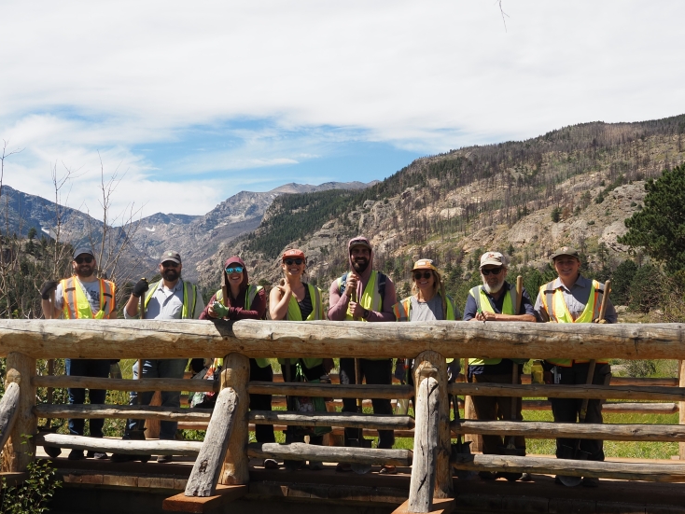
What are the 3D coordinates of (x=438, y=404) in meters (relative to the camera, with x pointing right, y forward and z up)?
(0.60, 4.72, -0.92)

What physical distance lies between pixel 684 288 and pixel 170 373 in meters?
19.5

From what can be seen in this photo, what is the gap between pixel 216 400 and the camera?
16.9 feet

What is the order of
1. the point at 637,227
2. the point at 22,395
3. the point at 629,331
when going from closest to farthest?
the point at 629,331, the point at 22,395, the point at 637,227

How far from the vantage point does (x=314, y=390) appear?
5.04 m

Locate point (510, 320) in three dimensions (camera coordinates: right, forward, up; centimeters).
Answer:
(112, 507, -43)

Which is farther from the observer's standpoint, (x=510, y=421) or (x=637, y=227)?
(x=637, y=227)

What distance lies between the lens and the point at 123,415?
204 inches

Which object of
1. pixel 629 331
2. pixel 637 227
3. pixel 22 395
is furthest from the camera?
pixel 637 227

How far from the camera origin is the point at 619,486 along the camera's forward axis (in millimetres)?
5033

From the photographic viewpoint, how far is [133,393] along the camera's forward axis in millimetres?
5964

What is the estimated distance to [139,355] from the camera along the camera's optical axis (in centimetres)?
523

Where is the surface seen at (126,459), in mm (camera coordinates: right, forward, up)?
(-1706, 5857, -1599)

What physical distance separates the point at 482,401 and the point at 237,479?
1.79 metres

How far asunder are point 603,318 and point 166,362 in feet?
10.4

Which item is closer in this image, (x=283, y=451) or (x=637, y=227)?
(x=283, y=451)

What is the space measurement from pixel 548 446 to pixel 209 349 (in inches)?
268

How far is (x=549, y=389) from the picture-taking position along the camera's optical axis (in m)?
4.75

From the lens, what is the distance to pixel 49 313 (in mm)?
5922

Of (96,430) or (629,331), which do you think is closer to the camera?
(629,331)

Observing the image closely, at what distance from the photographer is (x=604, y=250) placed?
7497 centimetres

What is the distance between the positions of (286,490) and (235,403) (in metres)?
0.65

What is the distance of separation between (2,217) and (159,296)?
6444 mm
